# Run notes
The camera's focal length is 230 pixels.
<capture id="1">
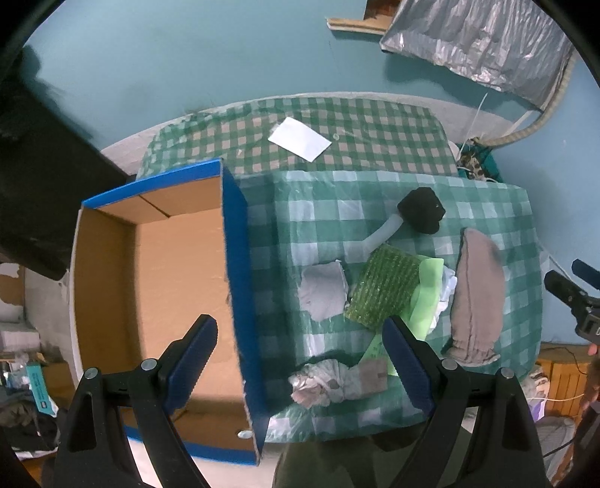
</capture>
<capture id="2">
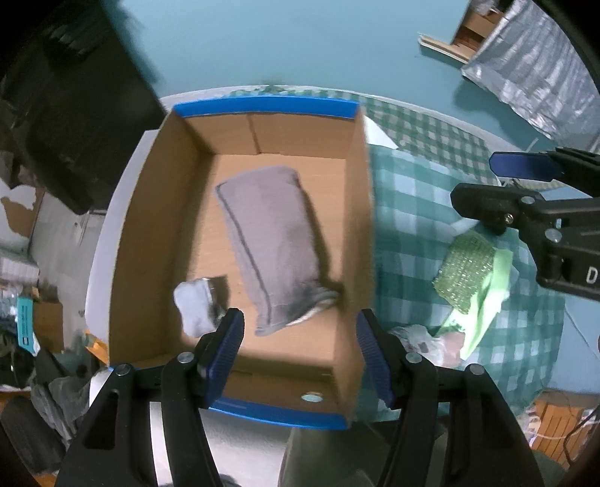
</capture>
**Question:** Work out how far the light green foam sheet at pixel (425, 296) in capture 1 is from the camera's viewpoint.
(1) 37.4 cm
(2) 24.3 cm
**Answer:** (2)

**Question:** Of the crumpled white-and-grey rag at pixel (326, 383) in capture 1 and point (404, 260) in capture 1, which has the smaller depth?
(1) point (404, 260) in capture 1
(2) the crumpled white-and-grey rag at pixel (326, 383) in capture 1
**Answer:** (2)

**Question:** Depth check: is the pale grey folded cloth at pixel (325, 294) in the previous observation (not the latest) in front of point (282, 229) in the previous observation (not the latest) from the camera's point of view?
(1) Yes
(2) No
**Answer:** (1)

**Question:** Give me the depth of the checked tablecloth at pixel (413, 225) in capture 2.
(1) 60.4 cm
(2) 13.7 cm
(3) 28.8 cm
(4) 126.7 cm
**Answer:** (3)

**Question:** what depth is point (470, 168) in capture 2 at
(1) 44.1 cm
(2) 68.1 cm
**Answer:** (2)

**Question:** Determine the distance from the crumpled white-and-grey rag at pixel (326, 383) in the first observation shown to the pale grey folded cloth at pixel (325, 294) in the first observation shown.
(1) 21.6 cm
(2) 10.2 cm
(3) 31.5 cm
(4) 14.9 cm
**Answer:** (2)

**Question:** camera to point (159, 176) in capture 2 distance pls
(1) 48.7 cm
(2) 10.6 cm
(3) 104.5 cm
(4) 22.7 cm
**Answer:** (4)

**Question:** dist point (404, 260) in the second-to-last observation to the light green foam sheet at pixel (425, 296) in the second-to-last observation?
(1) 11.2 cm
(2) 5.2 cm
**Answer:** (2)

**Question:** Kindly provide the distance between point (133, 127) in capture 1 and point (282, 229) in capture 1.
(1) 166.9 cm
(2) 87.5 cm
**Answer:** (2)

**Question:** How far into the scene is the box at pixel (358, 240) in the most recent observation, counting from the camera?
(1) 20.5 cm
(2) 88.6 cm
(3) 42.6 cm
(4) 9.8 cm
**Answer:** (1)

